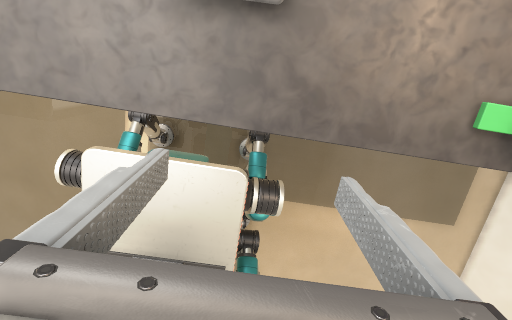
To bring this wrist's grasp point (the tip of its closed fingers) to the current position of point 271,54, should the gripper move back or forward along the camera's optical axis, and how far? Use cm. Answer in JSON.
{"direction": "forward", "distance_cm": 18.4}

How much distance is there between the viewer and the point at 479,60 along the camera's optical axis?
39.6cm

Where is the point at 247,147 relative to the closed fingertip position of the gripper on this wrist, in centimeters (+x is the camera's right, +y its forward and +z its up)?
(-3.1, 83.3, 6.1)

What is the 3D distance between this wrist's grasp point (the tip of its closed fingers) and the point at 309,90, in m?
0.24

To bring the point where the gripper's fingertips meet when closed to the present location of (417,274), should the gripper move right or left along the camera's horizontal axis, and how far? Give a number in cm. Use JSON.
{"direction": "right", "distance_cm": 6.5}

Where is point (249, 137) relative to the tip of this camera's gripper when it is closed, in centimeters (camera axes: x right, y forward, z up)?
(-2.1, 73.4, 9.1)

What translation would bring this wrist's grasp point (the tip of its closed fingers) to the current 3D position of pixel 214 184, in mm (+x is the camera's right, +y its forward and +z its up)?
(-88, 386, -40)

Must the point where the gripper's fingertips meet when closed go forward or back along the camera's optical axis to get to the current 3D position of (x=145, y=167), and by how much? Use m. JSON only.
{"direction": "back", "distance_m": 0.046}

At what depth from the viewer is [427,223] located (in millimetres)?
1312

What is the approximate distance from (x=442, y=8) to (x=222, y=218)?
1.746ft

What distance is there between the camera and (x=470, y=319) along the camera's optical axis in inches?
2.86

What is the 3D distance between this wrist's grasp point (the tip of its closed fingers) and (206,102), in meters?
0.24

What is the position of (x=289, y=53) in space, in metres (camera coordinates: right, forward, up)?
(0.048, 0.392, 0.152)

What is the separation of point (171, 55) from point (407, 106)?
1.171ft

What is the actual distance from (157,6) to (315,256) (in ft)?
4.20

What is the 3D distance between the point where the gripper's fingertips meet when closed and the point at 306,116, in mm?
239

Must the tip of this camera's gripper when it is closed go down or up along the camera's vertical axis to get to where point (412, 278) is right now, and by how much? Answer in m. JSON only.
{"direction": "down", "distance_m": 0.035}

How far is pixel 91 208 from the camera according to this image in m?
0.11

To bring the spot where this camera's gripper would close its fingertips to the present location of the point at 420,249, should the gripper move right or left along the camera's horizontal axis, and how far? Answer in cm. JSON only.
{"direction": "right", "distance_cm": 7.5}

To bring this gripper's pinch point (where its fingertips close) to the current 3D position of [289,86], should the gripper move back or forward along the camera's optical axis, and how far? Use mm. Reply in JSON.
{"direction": "forward", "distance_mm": 198}
